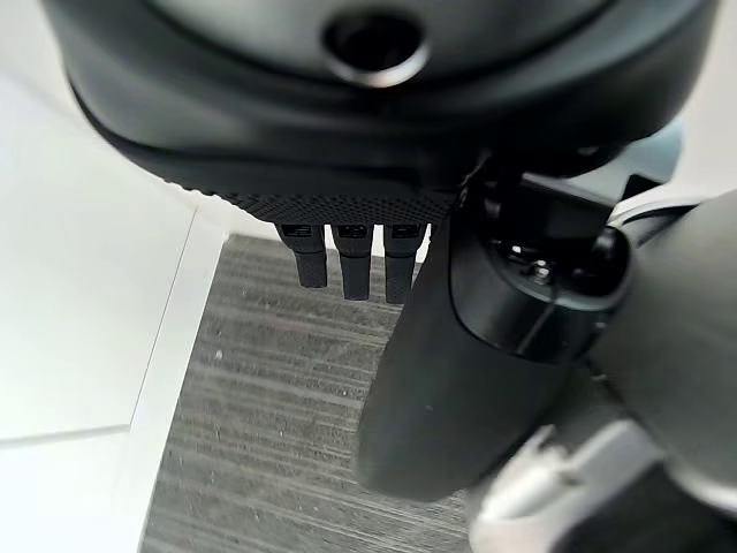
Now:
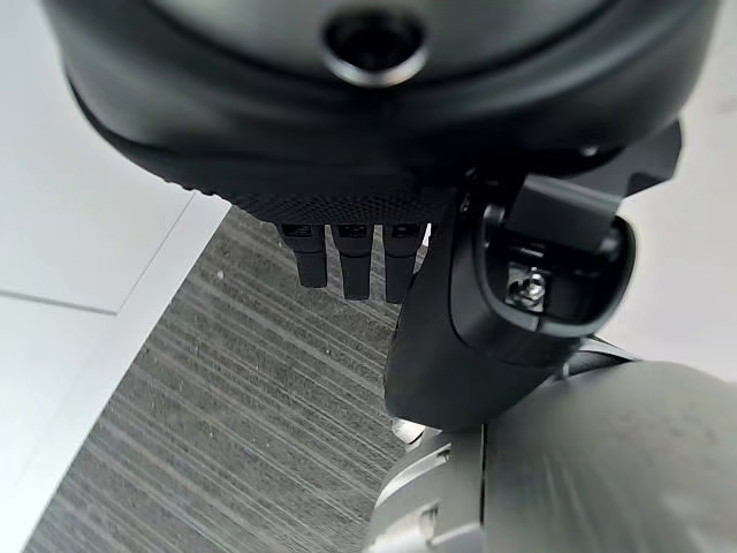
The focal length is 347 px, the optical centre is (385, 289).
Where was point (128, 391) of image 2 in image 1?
[162, 500]
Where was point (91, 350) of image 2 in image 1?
[114, 471]
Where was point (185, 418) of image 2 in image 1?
[227, 509]
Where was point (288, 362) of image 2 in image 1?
[309, 417]
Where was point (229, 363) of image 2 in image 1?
[253, 438]
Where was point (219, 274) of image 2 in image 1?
[218, 354]
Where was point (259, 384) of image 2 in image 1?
[288, 449]
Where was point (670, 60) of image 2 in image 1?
on the gripper
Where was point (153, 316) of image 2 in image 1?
[166, 417]
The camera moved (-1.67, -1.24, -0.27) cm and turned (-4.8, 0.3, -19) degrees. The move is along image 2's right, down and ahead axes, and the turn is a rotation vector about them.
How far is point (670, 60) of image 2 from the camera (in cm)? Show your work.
Match in image 1: it moves with the camera, so can't triangulate
Estimated depth ≈ 4.3 cm
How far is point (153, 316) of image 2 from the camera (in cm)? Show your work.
Match in image 1: (166, 417)
Lens distortion: small
Without the rotation = (166, 417) rotated by (4.8, -0.3, 19) degrees = (143, 309)
Disparity in x = 143 - 153 = -10 px
Pixels from centre = 143 - 385 = -242 px
Depth = (focal length × move right - pixels from centre × move ahead) / disparity = (347 × (-1.67) - (-242) × (-0.27)) / (-10) = (-579.49 - 65.34) / (-10) = -644.83 / (-10) = 64.5 cm
